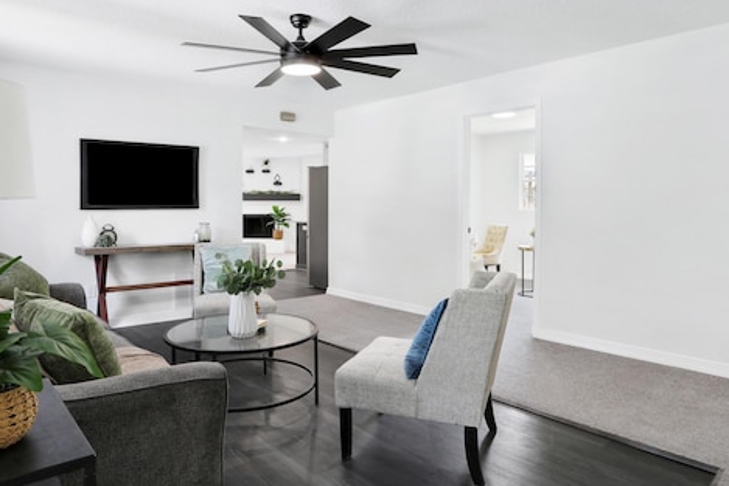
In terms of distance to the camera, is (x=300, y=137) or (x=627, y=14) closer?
(x=627, y=14)

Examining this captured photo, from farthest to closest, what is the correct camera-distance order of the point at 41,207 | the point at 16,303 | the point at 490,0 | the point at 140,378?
the point at 41,207, the point at 490,0, the point at 16,303, the point at 140,378

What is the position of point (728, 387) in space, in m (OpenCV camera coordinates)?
(2.46, 0.97, 3.68)

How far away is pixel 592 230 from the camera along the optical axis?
4.51 m

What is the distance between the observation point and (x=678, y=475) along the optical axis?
2521 mm

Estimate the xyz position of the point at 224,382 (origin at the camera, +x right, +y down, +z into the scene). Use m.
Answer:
(-0.51, 0.51, 1.92)

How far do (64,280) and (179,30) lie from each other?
2759 millimetres

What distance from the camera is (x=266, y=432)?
288 centimetres

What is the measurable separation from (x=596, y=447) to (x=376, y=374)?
1.21m

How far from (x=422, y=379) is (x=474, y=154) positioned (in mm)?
7128

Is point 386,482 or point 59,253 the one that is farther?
point 59,253

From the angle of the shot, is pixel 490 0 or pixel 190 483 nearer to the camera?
pixel 190 483

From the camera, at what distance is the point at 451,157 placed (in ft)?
18.1

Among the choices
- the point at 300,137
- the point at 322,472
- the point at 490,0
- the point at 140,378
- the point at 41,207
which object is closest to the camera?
the point at 140,378

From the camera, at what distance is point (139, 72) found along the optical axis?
192 inches

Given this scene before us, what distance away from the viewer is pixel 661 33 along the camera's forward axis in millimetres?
3898

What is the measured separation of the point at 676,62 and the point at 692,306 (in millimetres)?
1848

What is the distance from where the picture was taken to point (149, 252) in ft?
17.5

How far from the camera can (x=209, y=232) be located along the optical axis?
5681 mm

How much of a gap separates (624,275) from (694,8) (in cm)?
204

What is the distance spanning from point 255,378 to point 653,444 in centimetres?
243

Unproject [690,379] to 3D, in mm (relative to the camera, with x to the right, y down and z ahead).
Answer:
(2297, 956, 3821)

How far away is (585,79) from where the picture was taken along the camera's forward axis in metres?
4.46
